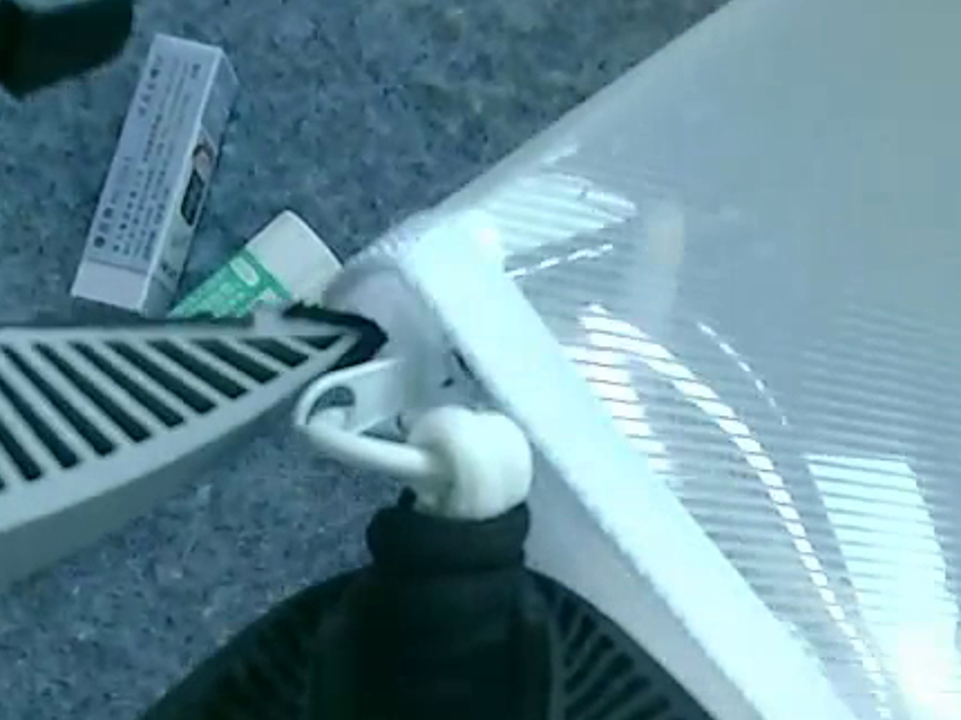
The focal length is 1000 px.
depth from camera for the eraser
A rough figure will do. 22 cm
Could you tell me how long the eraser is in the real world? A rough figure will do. 6 cm
